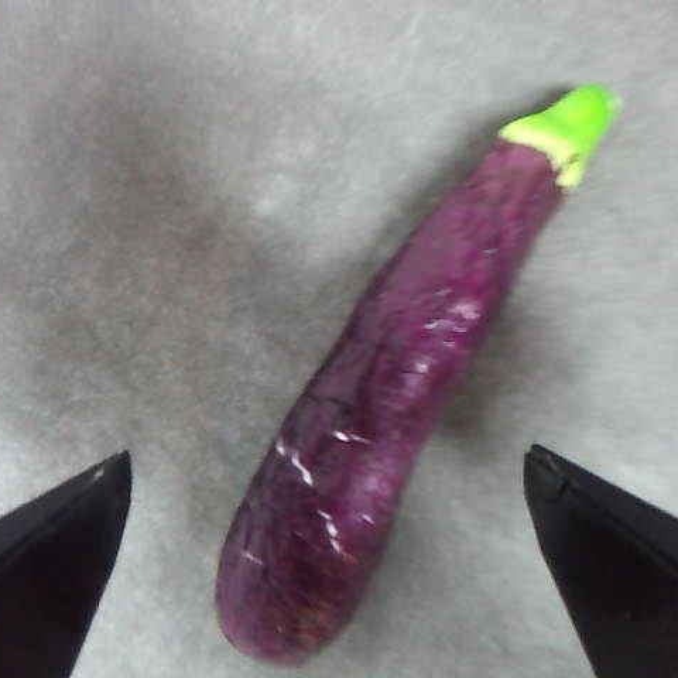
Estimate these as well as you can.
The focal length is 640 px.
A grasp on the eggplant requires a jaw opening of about 3.3 cm.
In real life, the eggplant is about 15.8 cm long.
